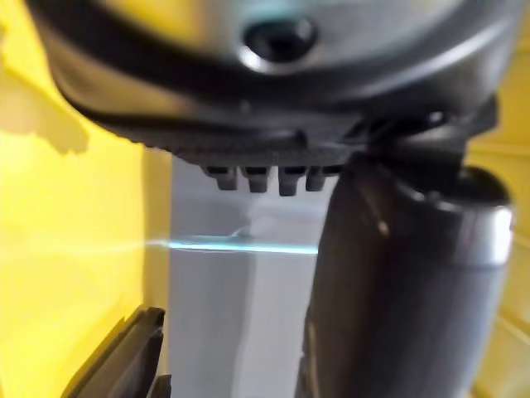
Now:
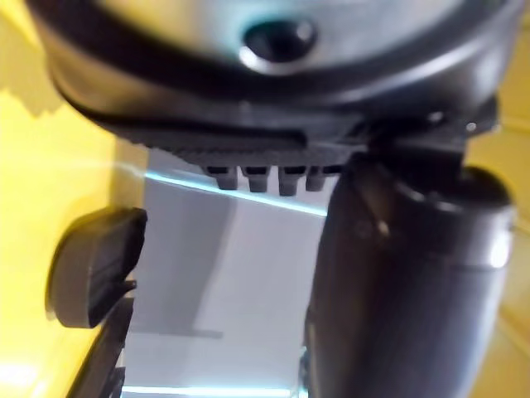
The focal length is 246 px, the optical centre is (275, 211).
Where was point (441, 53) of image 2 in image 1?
moved
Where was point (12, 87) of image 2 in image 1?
[85, 223]
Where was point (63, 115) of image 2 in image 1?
[117, 227]
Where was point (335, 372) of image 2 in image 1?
on the gripper
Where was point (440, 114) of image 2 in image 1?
on the gripper
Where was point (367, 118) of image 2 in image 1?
on the gripper
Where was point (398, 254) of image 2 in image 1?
on the gripper
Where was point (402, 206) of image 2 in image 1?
on the gripper
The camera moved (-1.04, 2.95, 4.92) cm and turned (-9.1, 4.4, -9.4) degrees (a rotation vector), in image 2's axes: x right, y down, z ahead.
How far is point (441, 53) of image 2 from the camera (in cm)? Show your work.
In image 1: it moved, so can't triangulate
Estimated depth: about 4.2 cm
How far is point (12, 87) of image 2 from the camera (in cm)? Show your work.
In image 1: (85, 223)
Lens distortion: too large to triangulate
Estimated depth: about 15.9 cm
